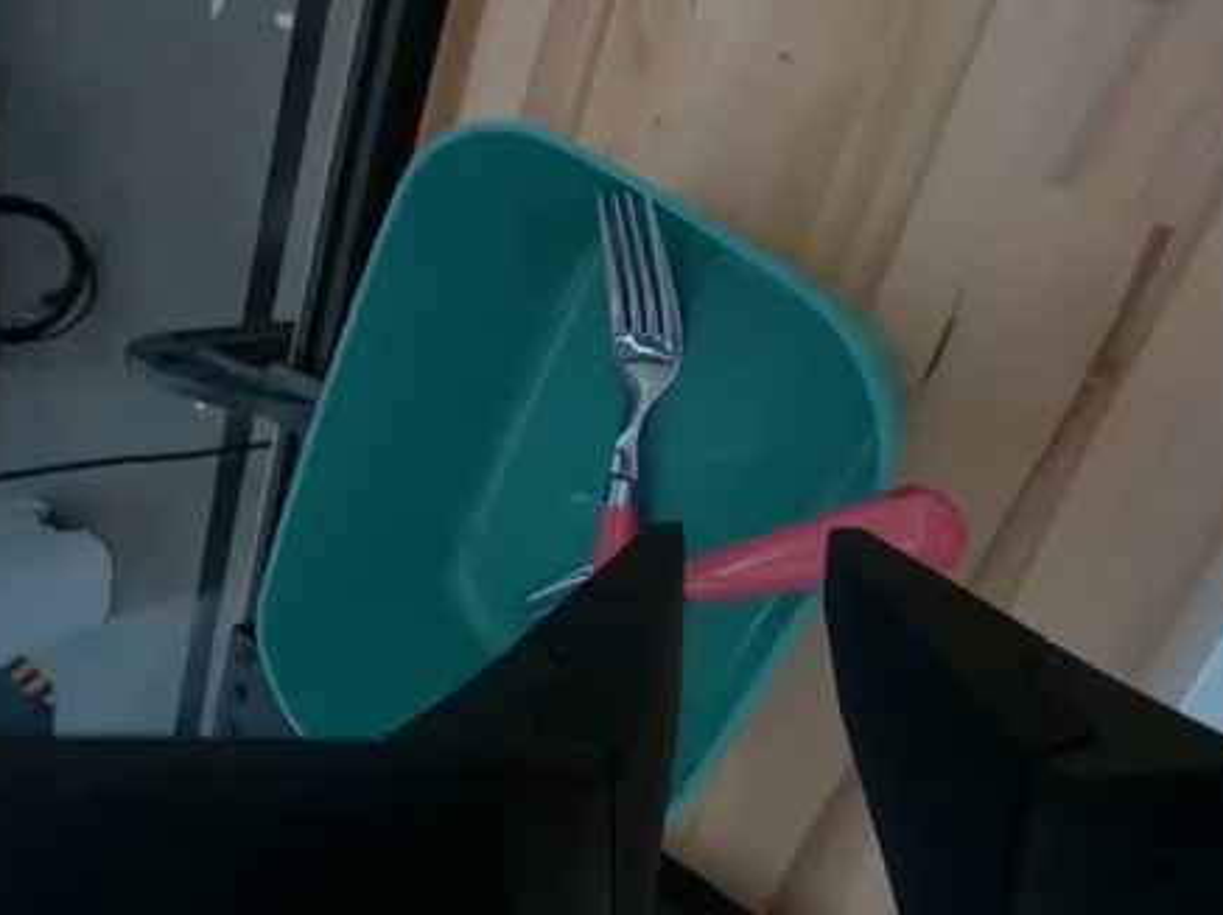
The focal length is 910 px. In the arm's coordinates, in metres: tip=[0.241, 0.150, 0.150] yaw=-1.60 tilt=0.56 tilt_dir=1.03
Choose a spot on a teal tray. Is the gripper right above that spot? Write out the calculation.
Teal tray: pixel (432, 468)
Spot straight below the gripper: (1007, 445)
Error right in the image ≈ -0.180 m
Error up in the image ≈ -0.013 m
Image right, in the arm's axes = (cos(yaw), sin(yaw)) = (cos(-1.60), sin(-1.60)) = (-0.029, -1.000)
Image up, in the arm's axes = (-sin(yaw), cos(yaw)) = (1.000, -0.029)
Move = error right · image right + error up · image up = -0.180 · (-0.029, -1.000) + (-0.013) · (1.000, -0.029) = (-0.008, 0.180) m
Target = tip + move = (0.241, 0.150) + (-0.008, 0.180) = (0.233, 0.330) m
Length of the move = √((-0.008)² + 0.180²) = 0.180 m
Lined up (within 0.02 m)? 0.180 ≥ 0.02, so no
